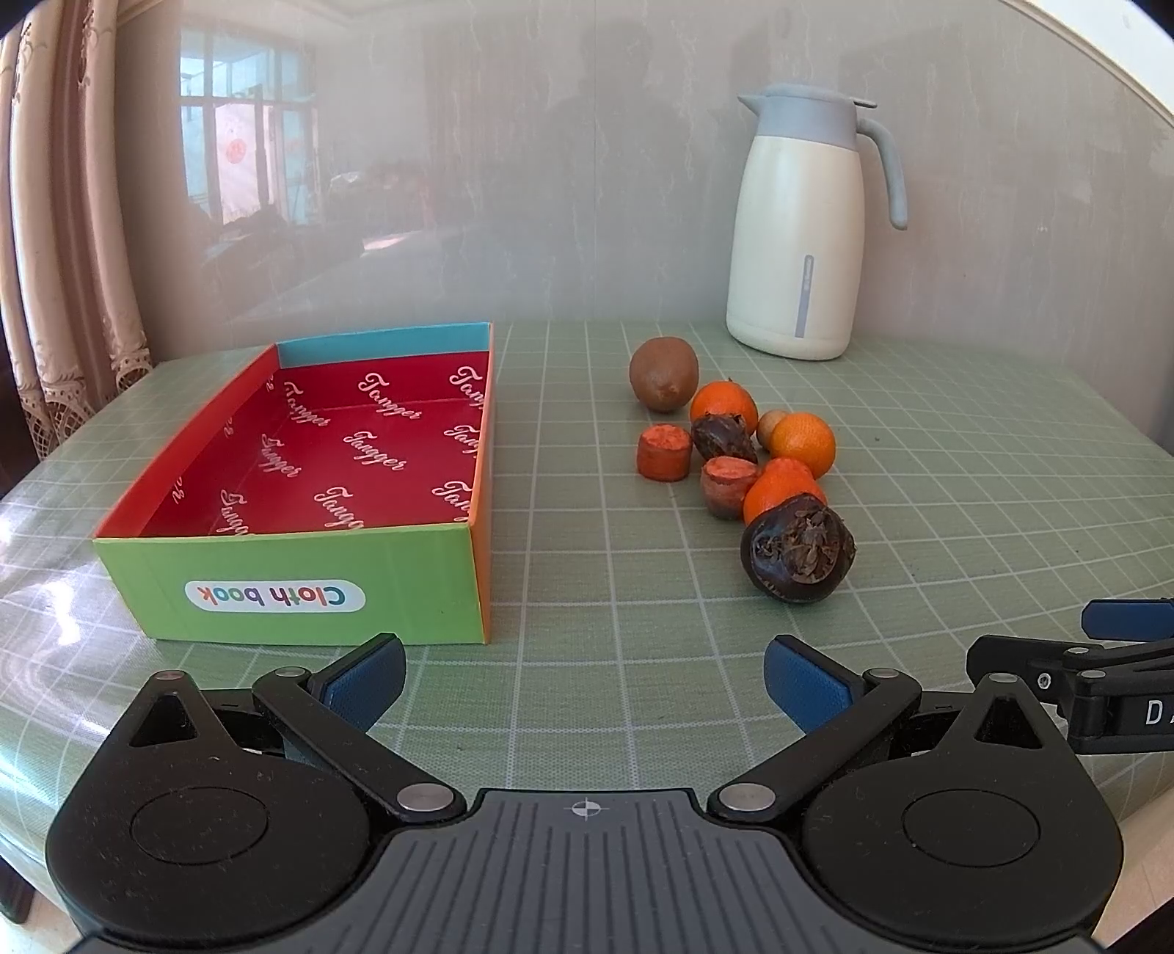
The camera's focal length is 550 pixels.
First claim: the dark wrinkled fruit at x=797, y=551 is not nearer the camera than the kiwi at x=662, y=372. Second claim: the kiwi is not nearer the camera than the dark wrinkled fruit at x=797, y=551. Which is mistaken, the second claim or the first claim?
=> the first claim
Is the pixel column number of the box at x=320, y=505 higher than that of the image's centre column?
=> no
If y increases upward from the bottom of the image, is the y of the kiwi minus the y of the dark wrinkled fruit at x=797, y=551 positive or negative?
=> positive
